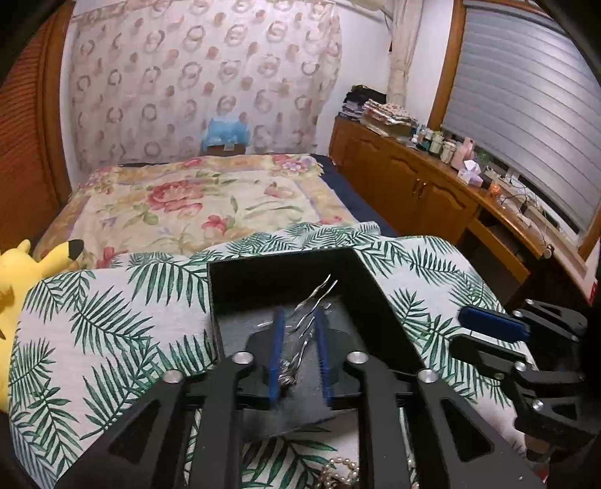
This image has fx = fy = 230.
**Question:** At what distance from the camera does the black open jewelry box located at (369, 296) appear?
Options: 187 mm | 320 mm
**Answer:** 187 mm

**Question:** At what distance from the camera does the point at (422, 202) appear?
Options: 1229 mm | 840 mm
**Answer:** 1229 mm

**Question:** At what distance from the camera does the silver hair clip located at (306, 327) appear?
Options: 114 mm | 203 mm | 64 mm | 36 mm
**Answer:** 203 mm

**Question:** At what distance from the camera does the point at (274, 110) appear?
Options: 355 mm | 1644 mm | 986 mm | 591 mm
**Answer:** 1644 mm

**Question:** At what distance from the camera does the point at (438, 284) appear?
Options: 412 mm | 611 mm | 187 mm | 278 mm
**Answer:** 278 mm

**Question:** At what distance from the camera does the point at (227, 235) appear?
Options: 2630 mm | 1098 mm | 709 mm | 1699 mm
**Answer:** 709 mm

